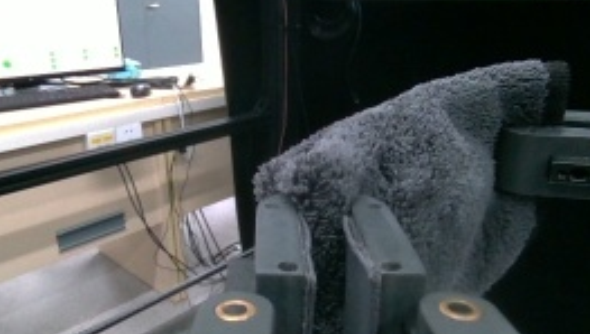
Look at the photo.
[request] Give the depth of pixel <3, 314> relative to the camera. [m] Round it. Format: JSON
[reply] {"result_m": 1.6}
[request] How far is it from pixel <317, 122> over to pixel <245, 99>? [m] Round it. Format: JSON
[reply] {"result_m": 0.2}
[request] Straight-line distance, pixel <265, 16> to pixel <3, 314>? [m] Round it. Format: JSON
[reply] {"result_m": 1.4}
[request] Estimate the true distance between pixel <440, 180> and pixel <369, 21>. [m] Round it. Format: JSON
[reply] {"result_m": 1.2}
